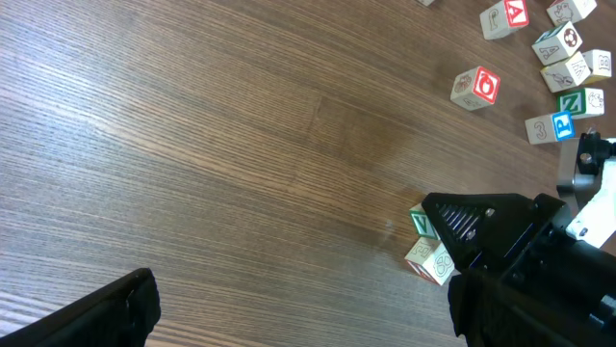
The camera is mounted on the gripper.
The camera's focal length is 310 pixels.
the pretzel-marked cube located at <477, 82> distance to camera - 304 millimeters
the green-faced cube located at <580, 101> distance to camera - 356 millimeters
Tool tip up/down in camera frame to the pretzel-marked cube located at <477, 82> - up
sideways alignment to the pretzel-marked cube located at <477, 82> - 166 millimeters right
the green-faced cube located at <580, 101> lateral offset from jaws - 314 millimeters right
